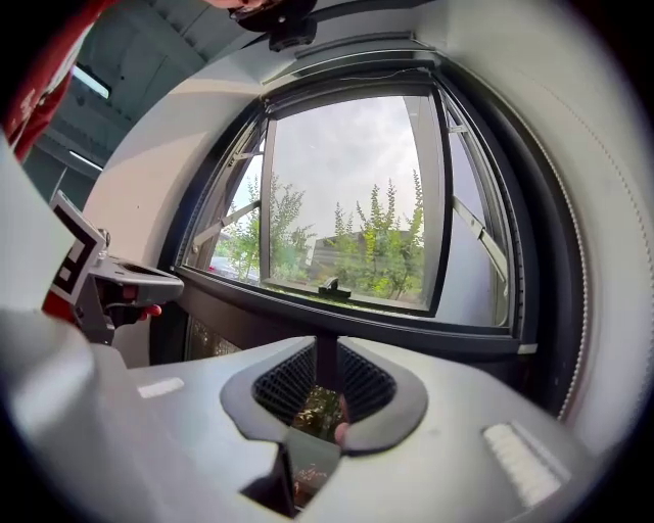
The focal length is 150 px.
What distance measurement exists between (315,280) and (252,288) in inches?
15.06

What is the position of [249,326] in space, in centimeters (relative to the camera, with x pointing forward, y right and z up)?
(20.4, -11.0, -9.5)

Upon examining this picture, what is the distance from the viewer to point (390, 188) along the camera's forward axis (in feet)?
1.503

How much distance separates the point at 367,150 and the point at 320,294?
21.19 inches

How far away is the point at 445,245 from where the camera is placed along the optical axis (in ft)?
1.247

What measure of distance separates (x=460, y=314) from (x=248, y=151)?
92.8 cm

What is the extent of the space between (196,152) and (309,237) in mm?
481

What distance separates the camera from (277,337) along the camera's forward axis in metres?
0.187

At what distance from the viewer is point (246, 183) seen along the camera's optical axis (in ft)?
1.773

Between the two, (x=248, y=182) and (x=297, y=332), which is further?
(x=248, y=182)

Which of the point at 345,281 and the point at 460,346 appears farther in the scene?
the point at 345,281

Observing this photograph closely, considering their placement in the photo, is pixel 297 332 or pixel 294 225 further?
pixel 294 225

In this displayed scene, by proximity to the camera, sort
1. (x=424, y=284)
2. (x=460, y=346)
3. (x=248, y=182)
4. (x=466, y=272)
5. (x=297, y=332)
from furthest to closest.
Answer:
(x=248, y=182) > (x=424, y=284) > (x=466, y=272) > (x=297, y=332) > (x=460, y=346)

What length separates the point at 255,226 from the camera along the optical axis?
0.612 m

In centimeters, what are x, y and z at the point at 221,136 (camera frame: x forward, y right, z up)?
(39.0, -36.2, 43.5)

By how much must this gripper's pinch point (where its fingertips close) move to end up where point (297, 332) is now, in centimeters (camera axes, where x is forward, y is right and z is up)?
(7.0, -2.6, -3.2)

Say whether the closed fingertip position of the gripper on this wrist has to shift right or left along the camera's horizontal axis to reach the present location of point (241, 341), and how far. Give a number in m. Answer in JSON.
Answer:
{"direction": "left", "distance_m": 0.124}

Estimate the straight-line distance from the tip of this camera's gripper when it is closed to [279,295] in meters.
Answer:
0.119

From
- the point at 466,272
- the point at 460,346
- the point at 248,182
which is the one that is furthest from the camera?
the point at 248,182

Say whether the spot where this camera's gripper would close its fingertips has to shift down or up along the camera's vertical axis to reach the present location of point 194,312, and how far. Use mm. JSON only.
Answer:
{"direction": "down", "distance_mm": 55}

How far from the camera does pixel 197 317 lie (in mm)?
261

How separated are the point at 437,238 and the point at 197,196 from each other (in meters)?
0.720

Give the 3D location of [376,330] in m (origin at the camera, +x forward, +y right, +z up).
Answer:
(0.145, 0.051, -0.069)

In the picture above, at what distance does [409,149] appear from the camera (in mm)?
413

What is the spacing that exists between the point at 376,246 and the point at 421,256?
15.0 cm

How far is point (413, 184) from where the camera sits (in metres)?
0.430

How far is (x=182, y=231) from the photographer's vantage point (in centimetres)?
33.2
